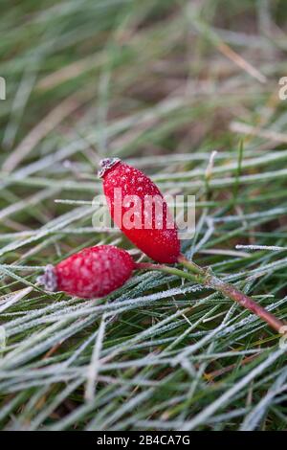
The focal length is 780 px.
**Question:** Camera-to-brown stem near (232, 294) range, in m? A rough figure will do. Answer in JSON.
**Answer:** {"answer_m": 0.15}

